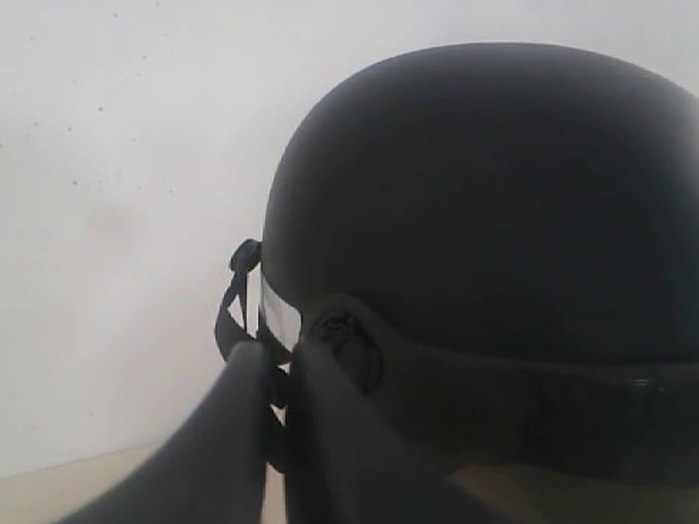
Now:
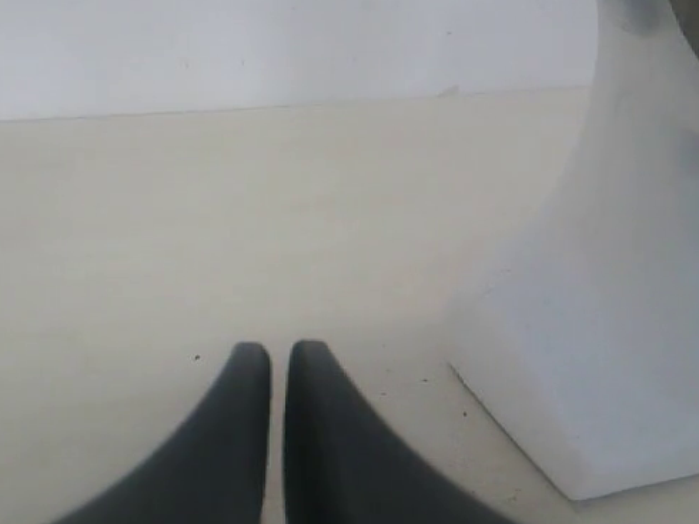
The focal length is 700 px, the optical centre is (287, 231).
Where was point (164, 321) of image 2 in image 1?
out of view
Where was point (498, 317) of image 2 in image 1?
out of view
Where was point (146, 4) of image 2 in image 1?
[0, 381]
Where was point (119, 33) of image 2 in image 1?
out of view
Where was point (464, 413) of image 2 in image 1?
out of view
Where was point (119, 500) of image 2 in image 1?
on the gripper
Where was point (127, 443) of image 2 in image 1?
out of view
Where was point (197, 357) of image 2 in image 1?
out of view
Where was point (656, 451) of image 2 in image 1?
out of view
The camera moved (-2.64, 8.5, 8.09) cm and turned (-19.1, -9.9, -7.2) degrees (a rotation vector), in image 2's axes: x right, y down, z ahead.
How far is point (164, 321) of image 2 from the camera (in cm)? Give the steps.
Same point in image 1: out of view, so can't triangulate
Depth by eye ~ 42.6 cm
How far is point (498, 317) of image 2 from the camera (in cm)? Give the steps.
Same point in image 1: out of view, so can't triangulate
Depth by eye ~ 37.5 cm
